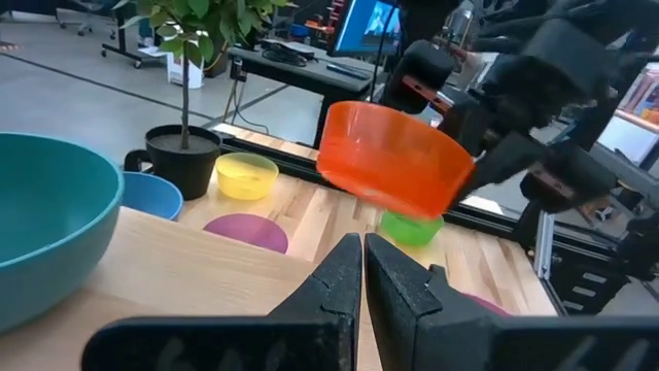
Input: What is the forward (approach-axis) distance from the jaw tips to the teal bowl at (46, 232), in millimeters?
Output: 119mm
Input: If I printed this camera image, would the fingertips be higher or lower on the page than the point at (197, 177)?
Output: Lower
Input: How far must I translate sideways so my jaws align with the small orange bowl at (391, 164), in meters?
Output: Right 0.027m
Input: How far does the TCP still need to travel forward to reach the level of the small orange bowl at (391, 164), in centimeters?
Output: 10.5cm
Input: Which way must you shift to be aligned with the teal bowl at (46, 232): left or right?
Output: Left
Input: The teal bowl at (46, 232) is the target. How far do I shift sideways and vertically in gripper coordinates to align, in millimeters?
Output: Left 221mm, down 58mm
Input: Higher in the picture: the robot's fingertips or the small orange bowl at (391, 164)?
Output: The small orange bowl at (391, 164)
